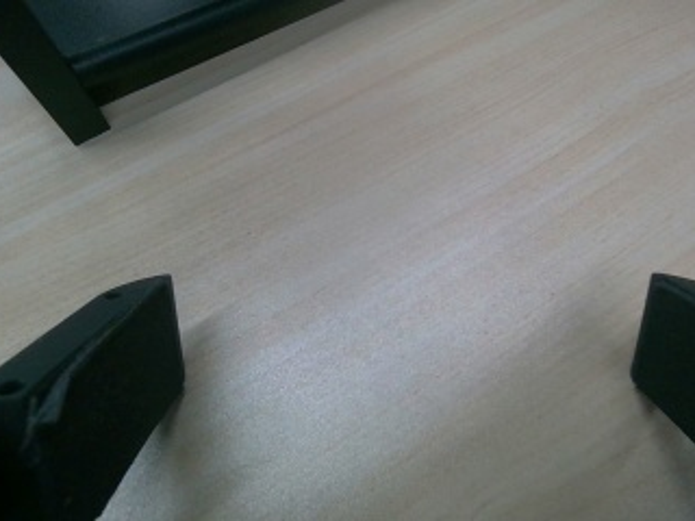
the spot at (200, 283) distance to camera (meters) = 0.112
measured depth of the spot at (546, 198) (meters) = 0.121
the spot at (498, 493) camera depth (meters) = 0.091
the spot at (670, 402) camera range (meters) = 0.078
